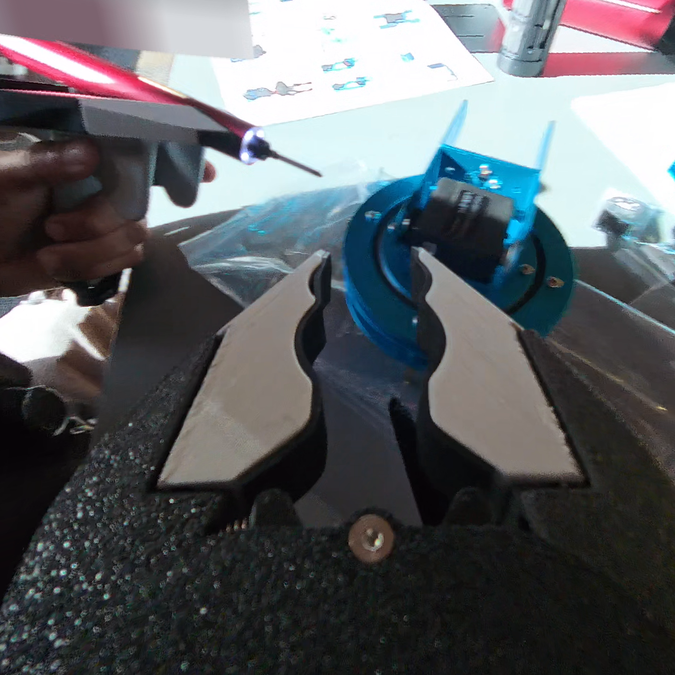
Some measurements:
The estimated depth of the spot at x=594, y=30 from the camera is 40.5 cm.
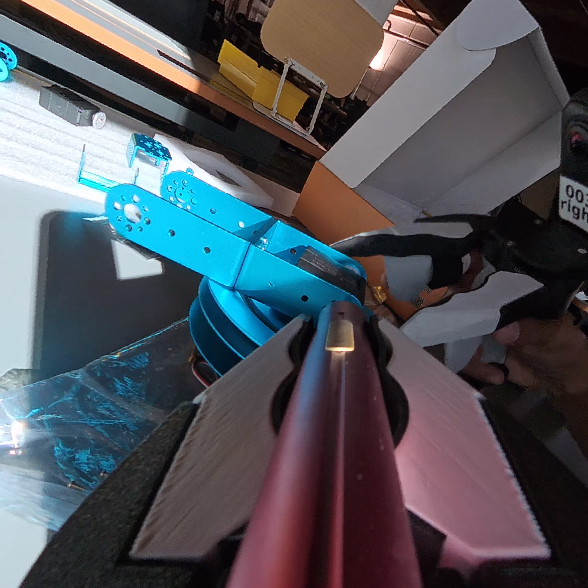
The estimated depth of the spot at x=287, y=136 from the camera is 134.8 cm.
